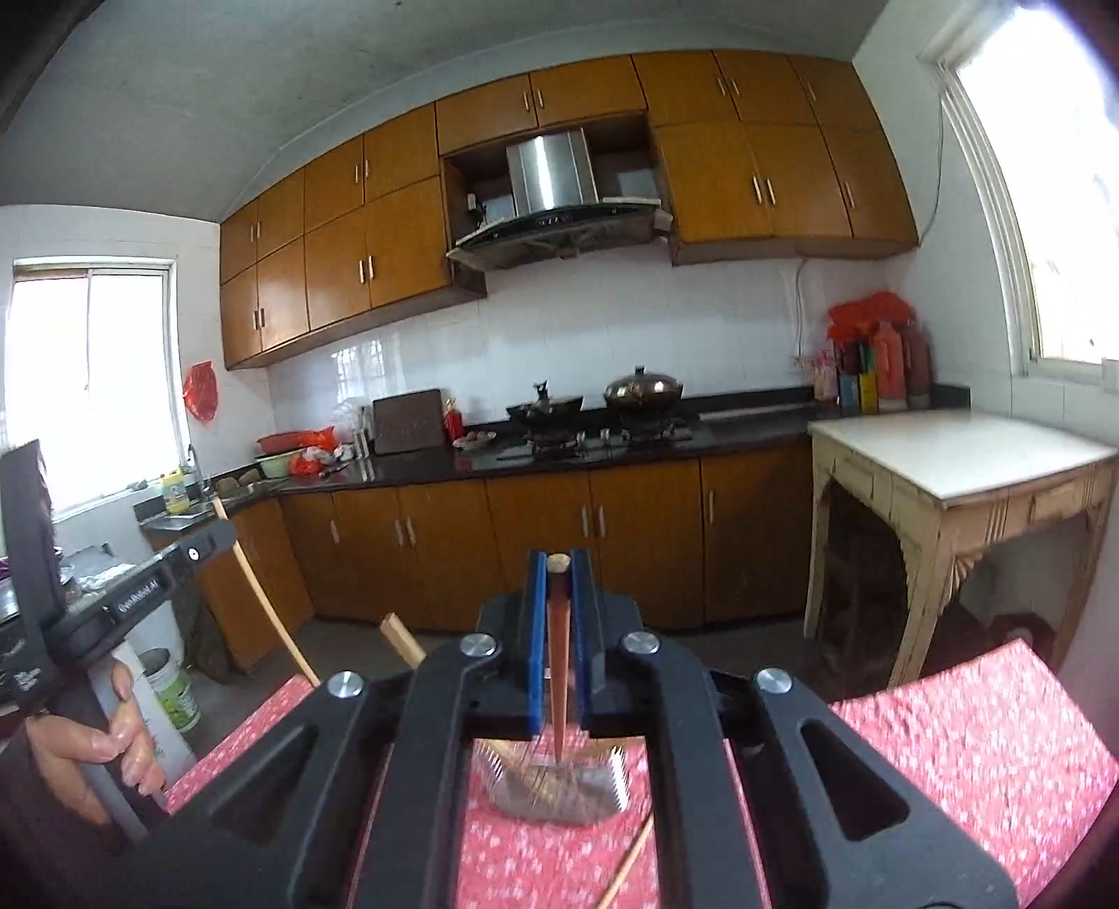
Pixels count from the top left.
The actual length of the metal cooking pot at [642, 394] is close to 0.25 metres.
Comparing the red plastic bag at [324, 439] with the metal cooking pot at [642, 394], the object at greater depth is the red plastic bag.
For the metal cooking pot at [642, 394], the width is 0.17 metres.
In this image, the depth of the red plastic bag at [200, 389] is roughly 1.71 metres.
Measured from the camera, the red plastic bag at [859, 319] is 1.43 metres away.
